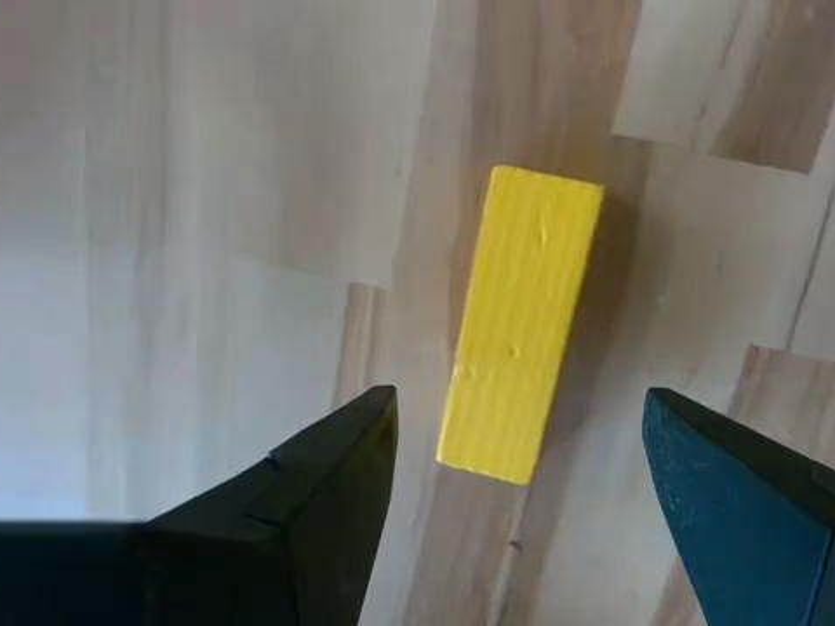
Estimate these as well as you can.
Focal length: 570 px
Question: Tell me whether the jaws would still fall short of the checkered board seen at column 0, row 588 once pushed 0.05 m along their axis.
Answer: Not in the image.

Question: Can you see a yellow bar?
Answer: Yes.

